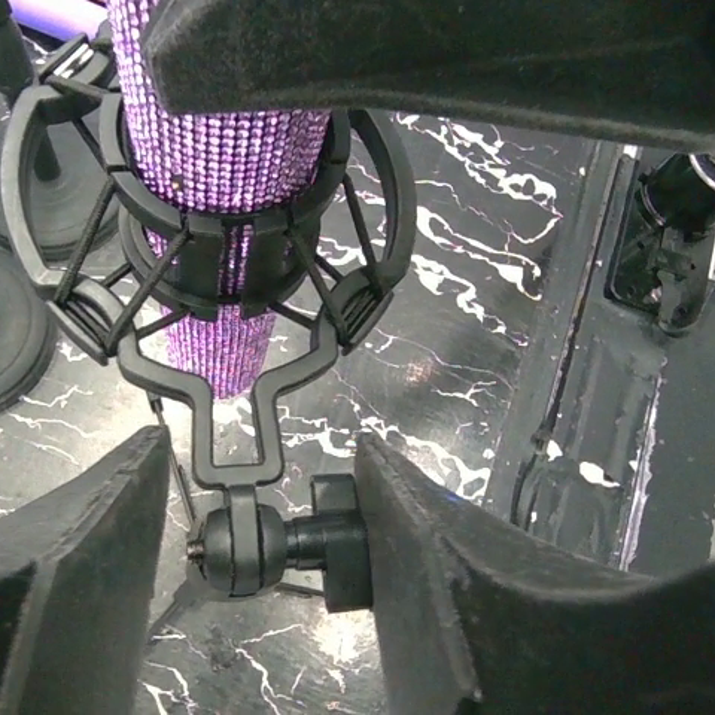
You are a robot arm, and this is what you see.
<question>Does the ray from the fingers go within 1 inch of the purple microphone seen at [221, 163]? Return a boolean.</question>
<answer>false</answer>
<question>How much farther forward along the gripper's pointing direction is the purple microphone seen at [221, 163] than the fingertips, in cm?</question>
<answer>roughly 2.4 centimeters</answer>
